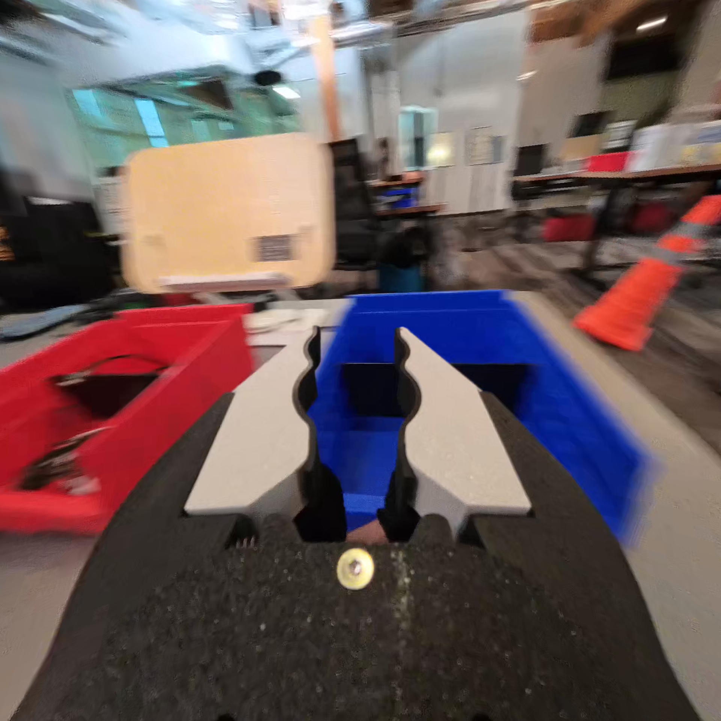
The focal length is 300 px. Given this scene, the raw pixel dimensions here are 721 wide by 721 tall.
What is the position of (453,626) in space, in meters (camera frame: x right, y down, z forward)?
(0.013, 0.038, 0.043)

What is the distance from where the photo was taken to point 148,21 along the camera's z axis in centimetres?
393.8

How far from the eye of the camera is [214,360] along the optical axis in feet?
1.168

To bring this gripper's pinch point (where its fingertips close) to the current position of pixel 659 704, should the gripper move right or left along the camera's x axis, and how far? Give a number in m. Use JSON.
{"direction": "right", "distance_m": 0.040}

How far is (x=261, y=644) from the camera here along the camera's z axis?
42mm

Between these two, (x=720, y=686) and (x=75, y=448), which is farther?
(x=75, y=448)

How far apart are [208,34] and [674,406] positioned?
600.3cm

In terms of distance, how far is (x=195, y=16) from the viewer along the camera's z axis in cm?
365.1

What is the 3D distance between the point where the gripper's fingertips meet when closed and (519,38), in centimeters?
745.9

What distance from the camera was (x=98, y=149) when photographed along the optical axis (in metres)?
4.971

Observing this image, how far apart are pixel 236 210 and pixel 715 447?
5.344ft

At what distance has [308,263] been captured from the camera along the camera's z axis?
1.531 feet

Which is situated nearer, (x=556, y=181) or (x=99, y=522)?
(x=99, y=522)

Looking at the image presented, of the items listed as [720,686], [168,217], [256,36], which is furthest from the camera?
[256,36]

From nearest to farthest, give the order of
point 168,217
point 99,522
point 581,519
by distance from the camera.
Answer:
point 581,519, point 99,522, point 168,217

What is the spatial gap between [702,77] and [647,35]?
1.229 meters

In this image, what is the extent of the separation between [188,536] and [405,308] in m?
0.395

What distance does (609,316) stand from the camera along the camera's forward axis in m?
1.623

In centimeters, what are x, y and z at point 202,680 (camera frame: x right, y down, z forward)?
(-2.0, 4.1, 3.9)

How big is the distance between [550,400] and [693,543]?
0.129m

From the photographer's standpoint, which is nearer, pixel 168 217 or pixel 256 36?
pixel 168 217

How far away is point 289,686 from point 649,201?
5.328 m

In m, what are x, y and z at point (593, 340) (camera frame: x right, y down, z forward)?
(1.310, -0.113, 1.698)

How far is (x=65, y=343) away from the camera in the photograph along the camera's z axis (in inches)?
15.19

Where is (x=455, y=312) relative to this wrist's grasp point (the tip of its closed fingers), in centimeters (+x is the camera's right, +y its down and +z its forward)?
(13.1, -5.0, 26.4)

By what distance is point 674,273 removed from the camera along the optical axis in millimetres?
1418

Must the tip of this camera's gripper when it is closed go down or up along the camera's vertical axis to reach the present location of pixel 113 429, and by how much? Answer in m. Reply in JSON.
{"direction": "down", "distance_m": 0.067}
